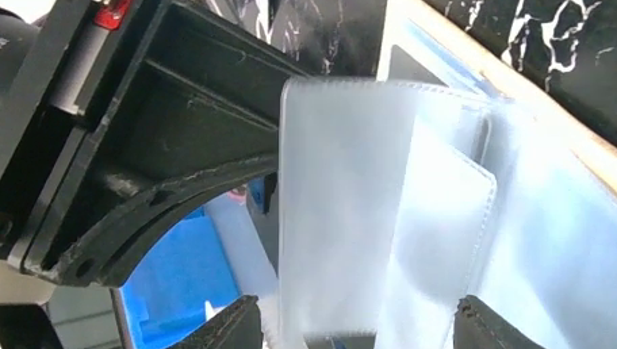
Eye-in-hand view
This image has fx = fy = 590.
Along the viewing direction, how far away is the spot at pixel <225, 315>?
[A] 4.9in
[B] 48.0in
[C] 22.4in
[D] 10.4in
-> A
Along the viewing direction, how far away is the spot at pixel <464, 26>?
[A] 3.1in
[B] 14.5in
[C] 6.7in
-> C
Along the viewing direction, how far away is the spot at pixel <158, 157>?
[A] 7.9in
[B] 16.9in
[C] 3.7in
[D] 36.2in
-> A
